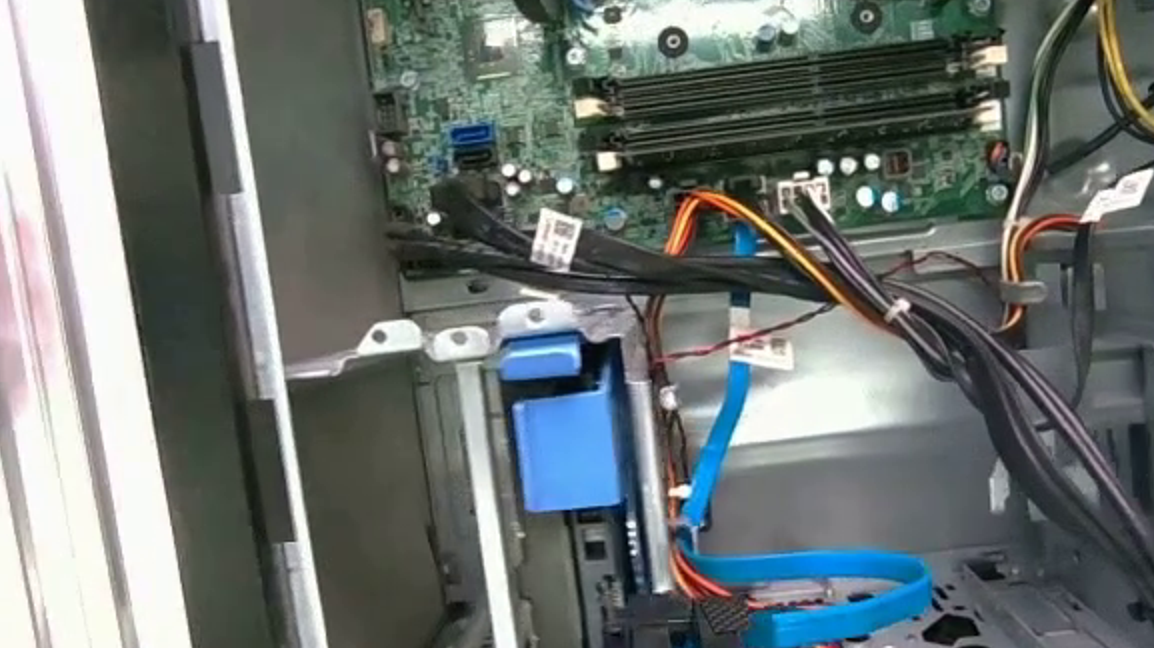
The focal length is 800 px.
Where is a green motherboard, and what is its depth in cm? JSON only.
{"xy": [713, 57], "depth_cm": 31.2}
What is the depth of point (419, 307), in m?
0.33
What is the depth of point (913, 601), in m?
0.19
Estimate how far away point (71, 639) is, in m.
0.17
